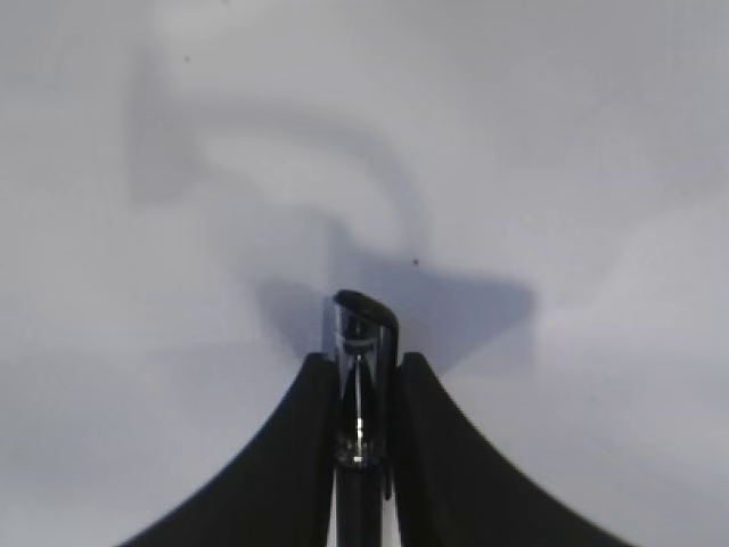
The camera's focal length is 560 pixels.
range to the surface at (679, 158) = 12 cm.
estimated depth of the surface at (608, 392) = 13 cm.
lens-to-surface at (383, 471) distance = 11 cm.
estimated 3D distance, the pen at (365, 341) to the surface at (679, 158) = 8 cm.
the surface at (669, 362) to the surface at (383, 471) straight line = 7 cm.
